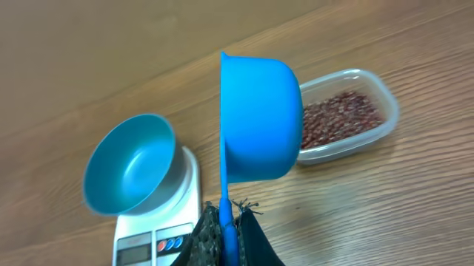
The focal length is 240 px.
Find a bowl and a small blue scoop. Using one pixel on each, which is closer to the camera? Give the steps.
Bowl: at (134, 174), depth ≈ 43.0 cm
Small blue scoop: at (261, 94), depth ≈ 11.4 cm
Compare the depths: 11.4 < 43.0
Closer to the camera: small blue scoop
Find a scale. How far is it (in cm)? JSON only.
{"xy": [152, 233], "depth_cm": 37.8}
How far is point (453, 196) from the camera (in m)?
0.29
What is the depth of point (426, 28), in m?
0.43
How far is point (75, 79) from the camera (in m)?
0.63
